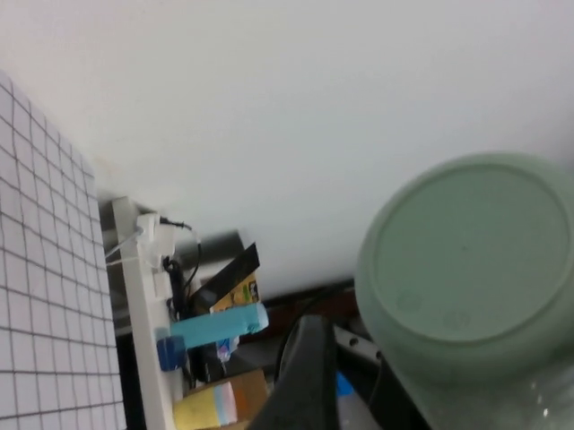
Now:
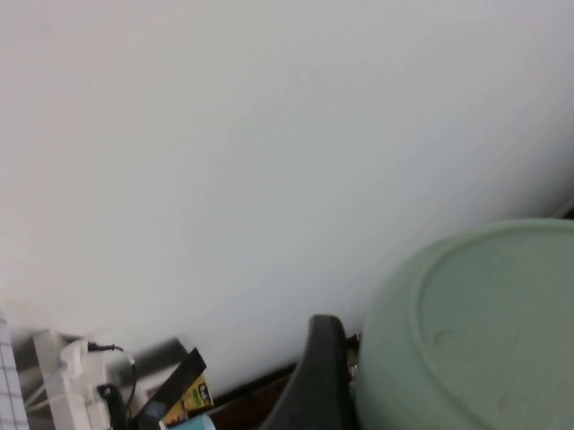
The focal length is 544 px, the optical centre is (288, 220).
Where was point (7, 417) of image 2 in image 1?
[91, 260]
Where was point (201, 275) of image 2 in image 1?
[273, 168]
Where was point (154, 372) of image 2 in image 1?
[213, 261]
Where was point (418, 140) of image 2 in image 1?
[520, 54]
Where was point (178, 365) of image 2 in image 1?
[233, 258]
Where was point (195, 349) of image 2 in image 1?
[252, 245]
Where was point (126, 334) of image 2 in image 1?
[194, 216]
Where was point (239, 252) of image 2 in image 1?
[313, 150]
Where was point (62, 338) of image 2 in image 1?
[137, 208]
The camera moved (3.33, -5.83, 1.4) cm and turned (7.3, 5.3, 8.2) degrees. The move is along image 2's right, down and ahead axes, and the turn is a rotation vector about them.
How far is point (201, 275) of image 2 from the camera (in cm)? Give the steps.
Same point in image 1: (273, 168)
Lens distortion: small
Corrected for the turn = (273, 168) rotated by (-7.3, -5.3, -8.2) degrees = (220, 243)
Shift in y = 243 - 275 = -32 px
Pixels from centre = 243 - 220 = 23 px
Depth = (focal length * move down - pixels from centre * move ahead) / shift = (544 * (-5.83) - 23 * 1.4) / (-32) = (-3171.52 - 32.2) / (-32) = -3203.72 / (-32) = 100.1 cm
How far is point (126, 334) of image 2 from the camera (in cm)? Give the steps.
Same point in image 1: (194, 216)
Lens distortion: small
Corrected for the turn = (194, 216) rotated by (-7.3, -5.3, -8.2) degrees = (146, 304)
Shift in y = 304 - 334 = -30 px
Pixels from centre = 304 - 220 = 84 px
Depth = (focal length * move down - pixels from centre * move ahead) / shift = (544 * (-5.83) - 84 * 1.4) / (-30) = (-3171.52 - 117.6) / (-30) = -3289.12 / (-30) = 109.6 cm
